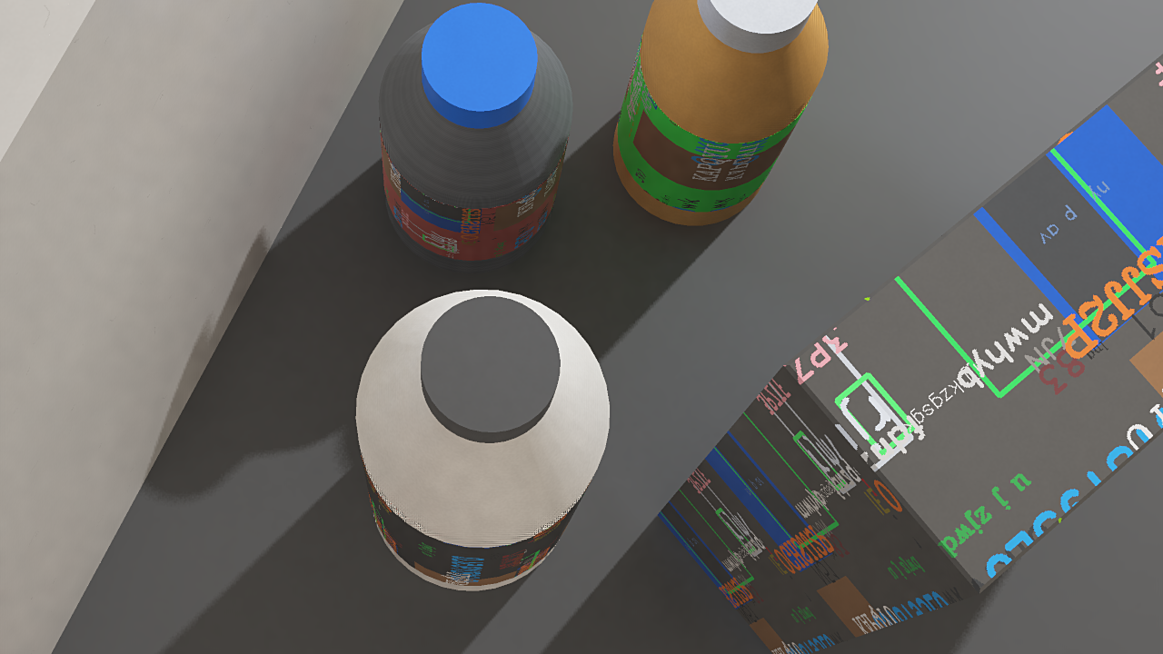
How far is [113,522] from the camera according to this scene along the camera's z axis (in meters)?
0.548

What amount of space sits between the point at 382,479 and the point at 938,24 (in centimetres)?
27.8

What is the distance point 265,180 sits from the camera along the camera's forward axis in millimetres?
535

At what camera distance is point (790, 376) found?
1.215 feet

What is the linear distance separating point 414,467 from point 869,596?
0.357 ft

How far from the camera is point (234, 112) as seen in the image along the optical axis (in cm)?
46.9

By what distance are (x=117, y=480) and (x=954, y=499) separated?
0.860 feet

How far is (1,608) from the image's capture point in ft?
1.547

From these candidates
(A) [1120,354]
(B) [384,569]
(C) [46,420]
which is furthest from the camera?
(B) [384,569]

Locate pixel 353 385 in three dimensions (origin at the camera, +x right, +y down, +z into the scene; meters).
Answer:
(-0.070, 0.018, 0.575)

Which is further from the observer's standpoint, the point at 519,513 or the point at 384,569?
the point at 384,569

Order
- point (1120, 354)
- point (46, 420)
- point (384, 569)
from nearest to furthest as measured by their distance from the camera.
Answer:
point (1120, 354)
point (46, 420)
point (384, 569)

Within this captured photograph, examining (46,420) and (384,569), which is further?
(384,569)

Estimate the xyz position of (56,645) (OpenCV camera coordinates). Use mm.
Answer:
(-154, 94, 549)

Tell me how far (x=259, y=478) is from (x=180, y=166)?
147 mm

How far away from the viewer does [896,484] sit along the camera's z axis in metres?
0.365

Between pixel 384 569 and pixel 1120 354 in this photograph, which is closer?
pixel 1120 354

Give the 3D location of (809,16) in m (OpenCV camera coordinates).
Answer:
(0.058, -0.079, 0.477)

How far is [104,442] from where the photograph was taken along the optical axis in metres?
0.496

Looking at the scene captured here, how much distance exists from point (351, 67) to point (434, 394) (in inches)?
8.11

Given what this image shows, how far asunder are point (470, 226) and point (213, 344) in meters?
0.093

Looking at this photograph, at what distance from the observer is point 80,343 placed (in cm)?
43.2

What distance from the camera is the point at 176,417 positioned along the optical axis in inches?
22.25
